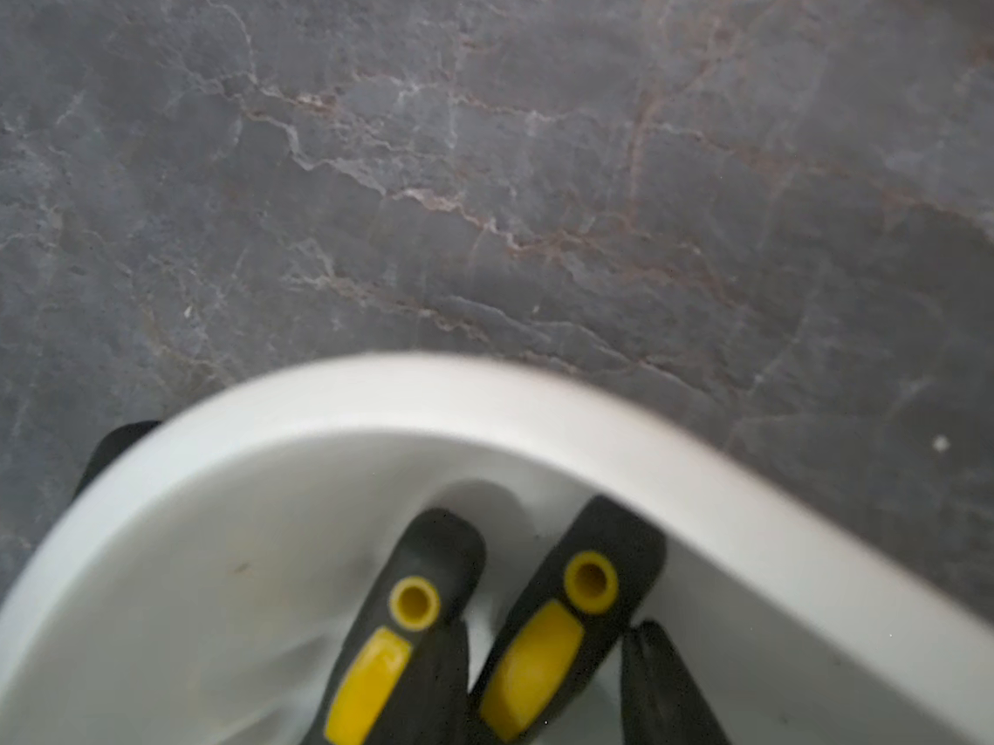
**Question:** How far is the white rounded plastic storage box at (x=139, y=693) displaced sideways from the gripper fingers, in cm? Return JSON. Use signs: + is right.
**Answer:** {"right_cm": -5.0}

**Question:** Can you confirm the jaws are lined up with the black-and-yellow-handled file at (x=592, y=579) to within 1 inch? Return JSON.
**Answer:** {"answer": true}

